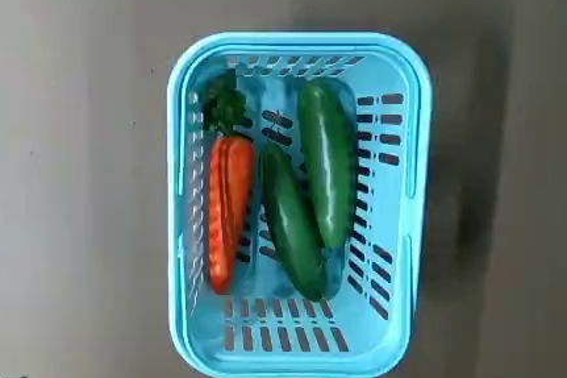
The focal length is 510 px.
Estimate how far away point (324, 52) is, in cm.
38.3
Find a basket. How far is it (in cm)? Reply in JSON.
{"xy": [266, 332], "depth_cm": 47.7}
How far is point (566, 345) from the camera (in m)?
0.572
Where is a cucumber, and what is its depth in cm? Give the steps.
Position in the image: (292, 227)
Endpoints: (265, 146), (316, 300)
Apparent size = √((316 − 265)² + (300 − 146)²) = 162 px
True size ≈ 16.4 cm
Depth = focal length × true size / apparent size = 510 × 16.4 / 162 = 51.6 cm
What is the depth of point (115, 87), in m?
0.527
